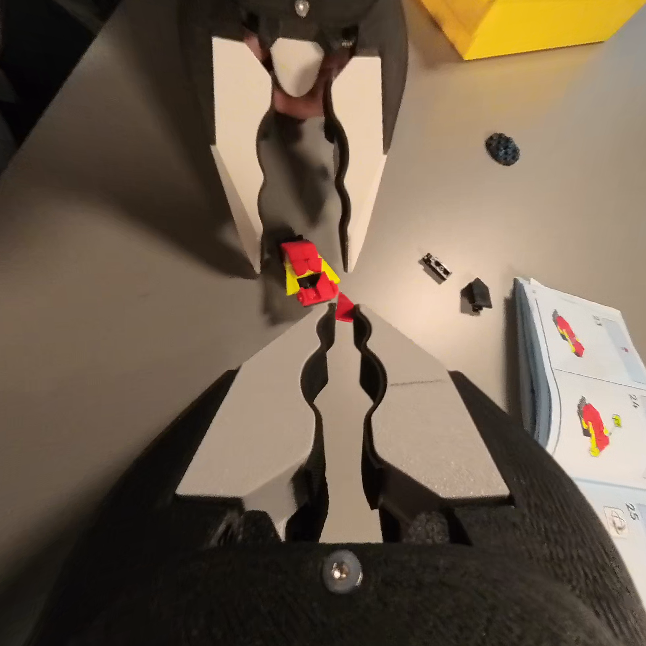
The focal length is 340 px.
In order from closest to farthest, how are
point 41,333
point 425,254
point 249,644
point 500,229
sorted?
point 249,644, point 41,333, point 425,254, point 500,229

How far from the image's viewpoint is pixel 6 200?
18.1 cm

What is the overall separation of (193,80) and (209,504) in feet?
0.552

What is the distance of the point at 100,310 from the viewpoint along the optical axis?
0.172m

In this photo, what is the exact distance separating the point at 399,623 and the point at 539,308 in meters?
0.230

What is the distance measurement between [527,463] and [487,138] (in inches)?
12.17

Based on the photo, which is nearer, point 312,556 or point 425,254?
point 312,556

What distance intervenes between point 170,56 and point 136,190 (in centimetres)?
10.9

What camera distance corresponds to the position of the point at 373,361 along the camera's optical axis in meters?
0.099

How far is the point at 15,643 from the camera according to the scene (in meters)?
0.125

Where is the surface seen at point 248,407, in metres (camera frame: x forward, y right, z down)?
(0.085, -0.018, 0.021)

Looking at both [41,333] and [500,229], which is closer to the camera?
[41,333]

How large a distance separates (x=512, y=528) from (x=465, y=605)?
18 mm

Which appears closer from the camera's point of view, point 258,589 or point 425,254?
point 258,589

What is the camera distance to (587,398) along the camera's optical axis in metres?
0.195

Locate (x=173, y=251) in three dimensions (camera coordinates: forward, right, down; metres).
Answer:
(0.191, -0.079, -0.038)

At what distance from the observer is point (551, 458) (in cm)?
6.7

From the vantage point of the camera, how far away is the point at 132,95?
0.220 metres

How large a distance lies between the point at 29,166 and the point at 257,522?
0.729 feet

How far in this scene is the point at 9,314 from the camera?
0.535 ft

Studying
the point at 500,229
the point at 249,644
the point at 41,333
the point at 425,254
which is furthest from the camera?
the point at 500,229

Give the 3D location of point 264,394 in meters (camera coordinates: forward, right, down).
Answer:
(0.089, -0.015, 0.019)

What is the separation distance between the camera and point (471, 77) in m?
0.316
